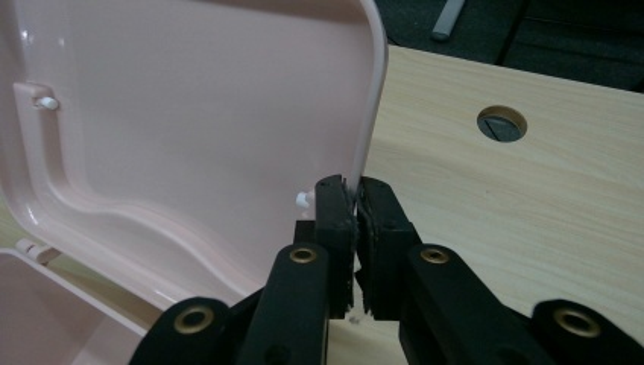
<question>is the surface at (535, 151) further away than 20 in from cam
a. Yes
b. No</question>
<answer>b. No</answer>
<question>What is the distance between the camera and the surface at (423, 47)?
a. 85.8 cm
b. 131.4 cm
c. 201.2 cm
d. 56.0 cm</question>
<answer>b. 131.4 cm</answer>
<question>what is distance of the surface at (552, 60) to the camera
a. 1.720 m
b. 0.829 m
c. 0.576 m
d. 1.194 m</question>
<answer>d. 1.194 m</answer>
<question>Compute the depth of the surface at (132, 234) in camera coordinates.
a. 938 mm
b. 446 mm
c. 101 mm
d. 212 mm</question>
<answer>d. 212 mm</answer>
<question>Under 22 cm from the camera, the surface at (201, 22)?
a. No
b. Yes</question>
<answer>b. Yes</answer>
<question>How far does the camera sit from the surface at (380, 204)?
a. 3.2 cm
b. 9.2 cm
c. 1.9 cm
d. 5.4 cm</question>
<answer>b. 9.2 cm</answer>
